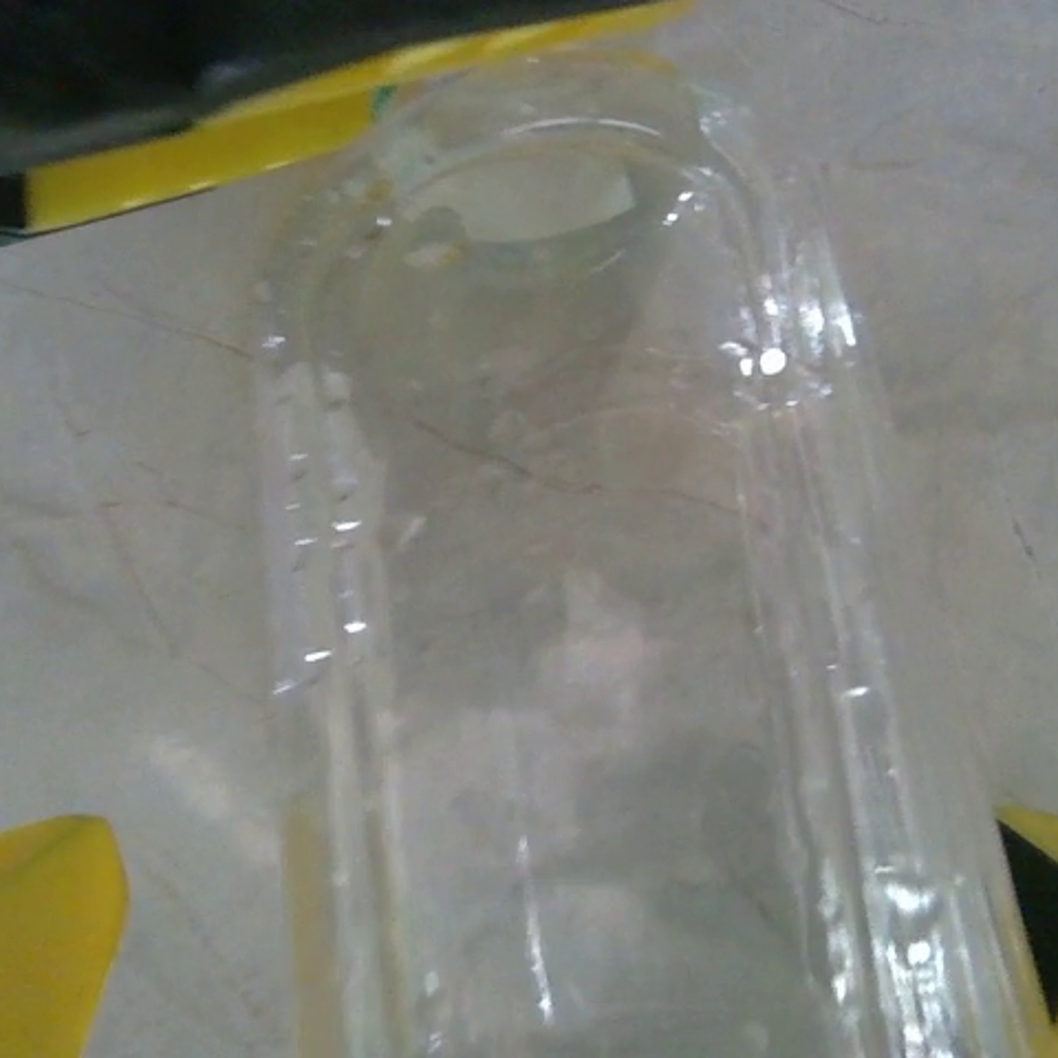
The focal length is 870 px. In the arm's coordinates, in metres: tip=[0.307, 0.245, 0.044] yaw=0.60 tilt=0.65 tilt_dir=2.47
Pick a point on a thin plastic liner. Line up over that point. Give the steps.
Thin plastic liner: at (627, 805)
Where the gripper would land: (578, 811)
Gap right in the image: about 0.007 m
Gap up in the image: about 0.001 m
Image right, in the arm's axes = (cos(yaw), sin(yaw)) = (cos(0.60), sin(0.60)) = (0.825, 0.565)
Image up, in the arm's axes = (-sin(yaw), cos(yaw)) = (-0.565, 0.825)
Move = gap right * image right + gap up * image up = 0.007 * (0.825, 0.565) + 0.001 * (-0.565, 0.825) = (0.005, 0.005) m
New position = tip + move = (0.307, 0.245) + (0.005, 0.005) = (0.312, 0.250) m
Length of the move = sqrt(0.005^2 + 0.005^2) = 0.007 m
Lined up before moving (within 0.02 m)? 0.007 < 0.02, so yes
